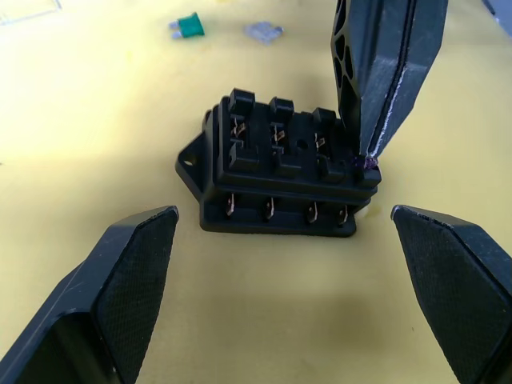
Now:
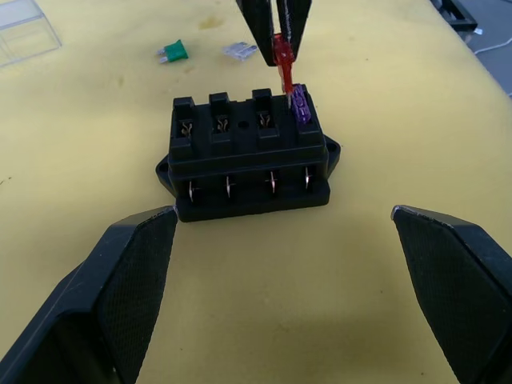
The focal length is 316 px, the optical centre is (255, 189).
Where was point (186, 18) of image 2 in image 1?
out of view
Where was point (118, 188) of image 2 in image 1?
[126, 182]
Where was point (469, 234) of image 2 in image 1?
on the gripper
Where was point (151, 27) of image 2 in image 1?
out of view
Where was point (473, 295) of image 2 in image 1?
on the gripper
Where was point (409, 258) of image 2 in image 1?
on the gripper
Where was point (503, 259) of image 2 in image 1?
on the gripper
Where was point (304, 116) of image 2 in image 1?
moved
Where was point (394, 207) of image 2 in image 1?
on the gripper
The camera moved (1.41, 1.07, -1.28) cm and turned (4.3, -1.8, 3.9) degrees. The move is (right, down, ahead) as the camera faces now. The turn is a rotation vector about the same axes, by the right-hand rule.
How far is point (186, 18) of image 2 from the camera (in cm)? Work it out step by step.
Same point in image 1: out of view, so can't triangulate
Depth by eye ≈ 23.2 cm
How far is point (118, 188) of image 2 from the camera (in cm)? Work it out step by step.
Same point in image 1: (126, 182)
Lens distortion: small
With the camera's turn undone = (126, 182) rotated by (-4.3, 1.8, -3.9) degrees = (138, 214)
Shift in y = 214 − 188 = 26 px
Pixels from centre = 214 − 189 = 25 px
Depth = (focal length × move down − pixels from centre × move ahead) ÷ shift = (316 × 1.07 − 25 × (-1.28)) ÷ 26 = (338.12 − (-32)) ÷ 26 = 370.12 ÷ 26 = 14.2 cm
